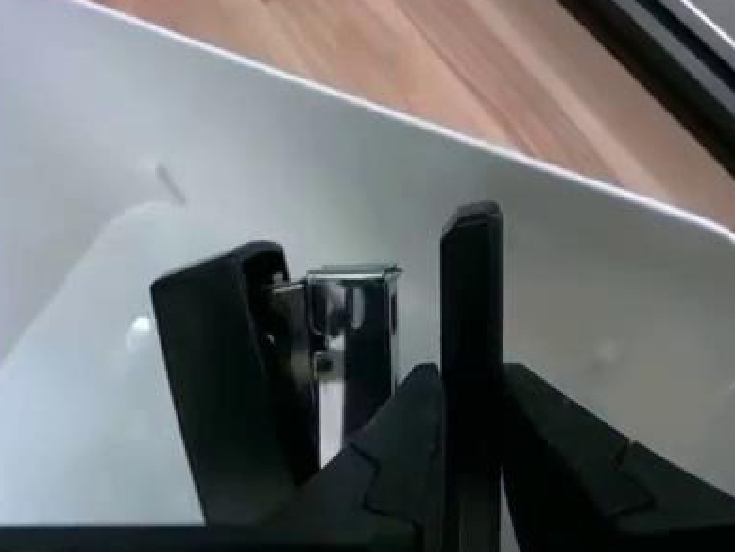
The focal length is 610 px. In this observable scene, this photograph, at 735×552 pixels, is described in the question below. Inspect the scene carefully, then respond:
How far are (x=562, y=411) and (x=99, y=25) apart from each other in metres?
0.13

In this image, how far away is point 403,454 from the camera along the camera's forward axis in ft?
0.24

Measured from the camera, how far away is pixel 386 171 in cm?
13.6

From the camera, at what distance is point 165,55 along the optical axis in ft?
0.47

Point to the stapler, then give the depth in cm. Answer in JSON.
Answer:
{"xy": [337, 343], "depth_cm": 11.5}

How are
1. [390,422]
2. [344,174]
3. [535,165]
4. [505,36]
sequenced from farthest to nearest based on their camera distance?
1. [505,36]
2. [344,174]
3. [535,165]
4. [390,422]

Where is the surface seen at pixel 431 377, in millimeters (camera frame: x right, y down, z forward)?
(10, 16, 99)

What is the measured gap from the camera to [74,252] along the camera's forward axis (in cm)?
18.8

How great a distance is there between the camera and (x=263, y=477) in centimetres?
11.4

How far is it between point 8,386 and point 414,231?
129mm

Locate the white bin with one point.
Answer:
(652, 316)

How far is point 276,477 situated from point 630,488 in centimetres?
6.8

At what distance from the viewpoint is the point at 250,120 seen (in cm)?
14.4

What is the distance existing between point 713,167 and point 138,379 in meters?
0.19

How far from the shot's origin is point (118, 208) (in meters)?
0.19

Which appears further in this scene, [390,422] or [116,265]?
[116,265]

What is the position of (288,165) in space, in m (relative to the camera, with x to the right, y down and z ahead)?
(-0.019, -0.027, 0.152)

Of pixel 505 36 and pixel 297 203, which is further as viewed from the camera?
pixel 505 36

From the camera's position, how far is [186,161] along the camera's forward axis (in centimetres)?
16.7
